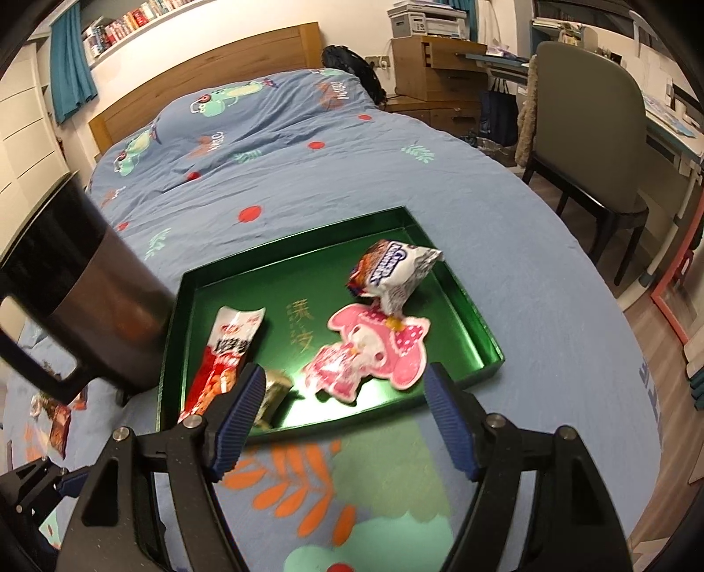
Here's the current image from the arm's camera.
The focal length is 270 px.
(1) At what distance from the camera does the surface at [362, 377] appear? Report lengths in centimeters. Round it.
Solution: Looks like 21 centimeters.
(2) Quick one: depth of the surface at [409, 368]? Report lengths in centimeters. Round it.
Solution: About 21 centimeters from the camera.
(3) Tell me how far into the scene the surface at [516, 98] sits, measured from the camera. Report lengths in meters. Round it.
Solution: Its depth is about 1.00 meters.
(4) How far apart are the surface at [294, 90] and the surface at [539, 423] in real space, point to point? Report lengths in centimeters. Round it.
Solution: My estimate is 116 centimeters.
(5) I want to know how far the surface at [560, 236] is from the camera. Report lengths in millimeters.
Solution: That's 284 millimeters.
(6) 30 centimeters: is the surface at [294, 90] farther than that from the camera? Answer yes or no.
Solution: Yes.
